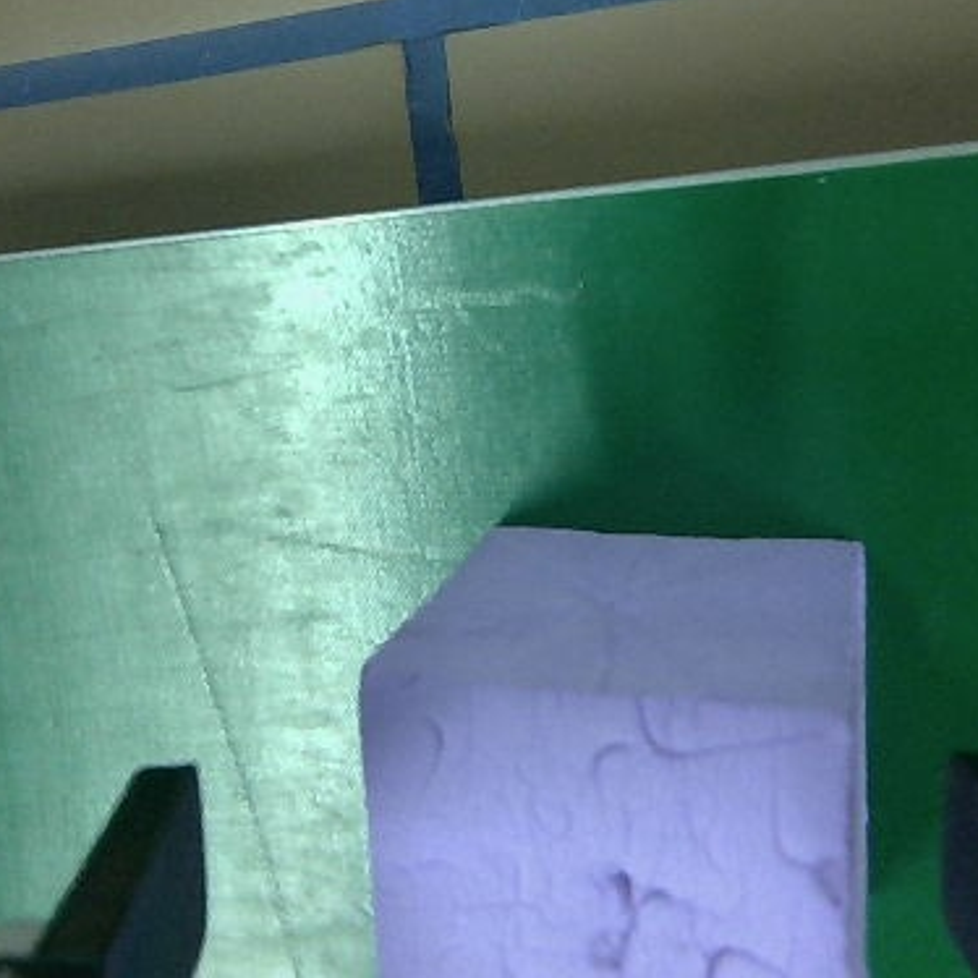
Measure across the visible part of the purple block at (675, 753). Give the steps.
True size ≈ 5.7 cm
Opposite edges: (362, 753), (866, 753)
Size in the image = 866 - 362 = 504 px
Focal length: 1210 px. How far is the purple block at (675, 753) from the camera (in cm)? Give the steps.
Distance = focal length · true size / size in the image = 1210 · 5.7 / 504 = 13.7 cm
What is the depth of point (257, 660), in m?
0.21
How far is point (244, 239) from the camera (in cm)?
20.1
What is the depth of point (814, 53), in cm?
23.7
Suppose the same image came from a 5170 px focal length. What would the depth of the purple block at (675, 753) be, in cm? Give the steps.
Distance = focal length · true size / size in the image = 5170 · 5.7 / 504 = 58.5 cm
